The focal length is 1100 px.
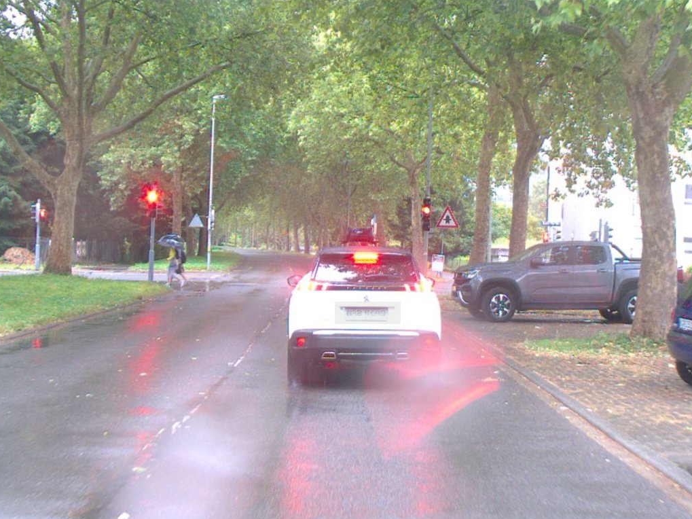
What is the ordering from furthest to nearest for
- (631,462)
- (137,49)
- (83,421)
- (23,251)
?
(23,251) > (137,49) > (83,421) > (631,462)

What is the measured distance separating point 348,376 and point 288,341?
0.75 metres

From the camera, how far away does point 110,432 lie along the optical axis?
9217 mm

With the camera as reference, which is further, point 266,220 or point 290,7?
point 290,7

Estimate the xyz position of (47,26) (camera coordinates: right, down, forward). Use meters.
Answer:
(-10.85, -8.07, 40.19)

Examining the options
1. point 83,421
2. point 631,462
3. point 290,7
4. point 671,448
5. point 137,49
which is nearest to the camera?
point 631,462

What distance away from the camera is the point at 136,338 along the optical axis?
729 inches

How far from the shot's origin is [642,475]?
767 centimetres

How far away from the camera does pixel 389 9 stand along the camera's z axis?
75.2 feet

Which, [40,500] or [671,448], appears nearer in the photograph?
[40,500]

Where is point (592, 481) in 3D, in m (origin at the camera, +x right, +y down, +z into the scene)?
(1.68, 1.44, 7.42)

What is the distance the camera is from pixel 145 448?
8.58 meters

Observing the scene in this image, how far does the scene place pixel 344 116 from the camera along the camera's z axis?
187 feet

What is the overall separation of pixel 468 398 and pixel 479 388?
60cm

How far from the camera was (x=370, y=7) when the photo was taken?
21.3m

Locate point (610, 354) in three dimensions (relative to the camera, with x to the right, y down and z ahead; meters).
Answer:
(3.96, 1.35, 16.28)

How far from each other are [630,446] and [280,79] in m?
36.6

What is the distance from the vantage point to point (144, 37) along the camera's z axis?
117ft

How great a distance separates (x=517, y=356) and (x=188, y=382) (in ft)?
18.7

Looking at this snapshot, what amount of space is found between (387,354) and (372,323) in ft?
1.19

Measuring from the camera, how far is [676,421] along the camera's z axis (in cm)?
1000

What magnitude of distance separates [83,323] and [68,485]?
15.0 meters

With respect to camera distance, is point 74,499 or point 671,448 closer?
point 74,499
